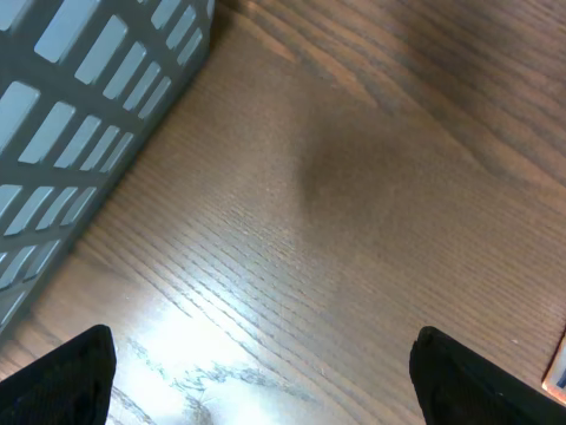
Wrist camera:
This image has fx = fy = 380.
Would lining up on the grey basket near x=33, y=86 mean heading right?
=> No
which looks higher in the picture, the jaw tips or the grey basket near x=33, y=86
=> The grey basket near x=33, y=86
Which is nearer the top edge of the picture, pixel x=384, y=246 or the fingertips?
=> Pixel x=384, y=246
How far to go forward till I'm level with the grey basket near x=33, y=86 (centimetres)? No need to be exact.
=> 5 cm
